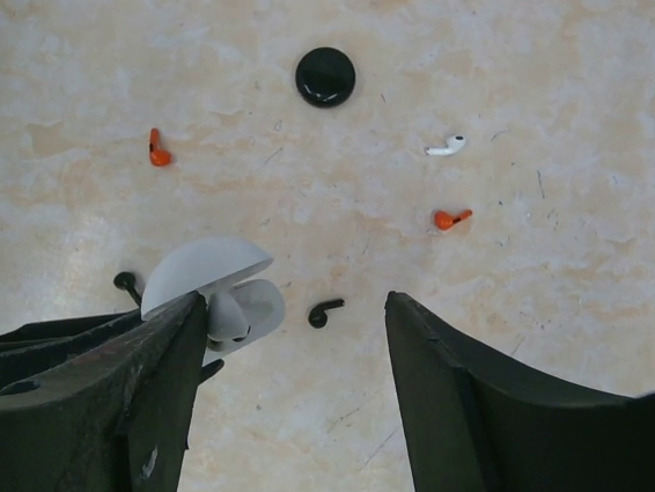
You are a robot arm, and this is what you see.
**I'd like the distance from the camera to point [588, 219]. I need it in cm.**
About 39.1cm

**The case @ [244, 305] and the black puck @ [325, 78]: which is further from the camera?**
The black puck

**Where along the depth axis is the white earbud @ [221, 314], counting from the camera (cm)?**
About 14.9cm

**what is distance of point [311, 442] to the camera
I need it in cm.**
About 36.7cm

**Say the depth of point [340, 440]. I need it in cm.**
About 36.9cm

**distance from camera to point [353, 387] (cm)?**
About 37.1cm

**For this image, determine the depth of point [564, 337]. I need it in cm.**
About 38.5cm

